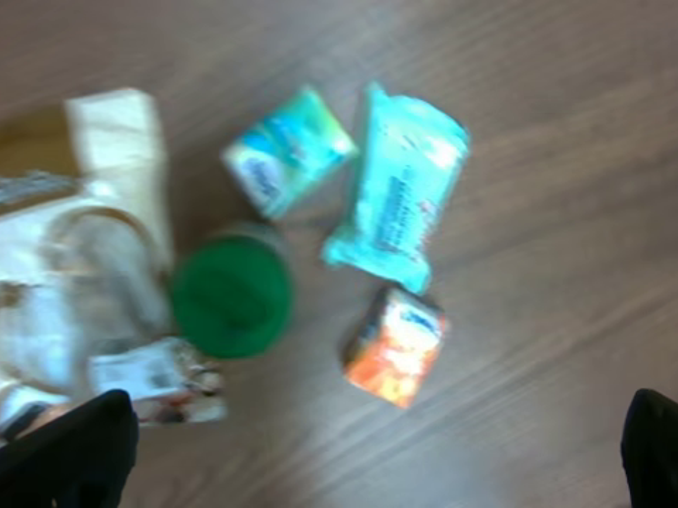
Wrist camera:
Operator: Need to know the nearer one: point x=67, y=419 or point x=574, y=323.
Robot: point x=67, y=419
Operator: Distance from point x=370, y=340 to point x=391, y=76, in centimetres?
Robot: 18.3
Operator: How far away from the viewer does point x=52, y=158 sit, in centimetres?
Robot: 28.4
Operator: Work out how far point x=370, y=340 is from the camera's viewpoint. (Unit: centimetres)
Robot: 32.5
Operator: distance from point x=130, y=181 to point x=574, y=323, in centimetres?
Robot: 34.5
Operator: camera to point x=391, y=76 distance pls
(Unit: centimetres)
Robot: 31.1
Operator: Between point x=130, y=181 and point x=599, y=316, what's closest to the camera?
Robot: point x=130, y=181
Operator: Not the pixel distance, the real one: how far is point x=599, y=316 from point x=67, y=419, in centimetres?
Robot: 38.7
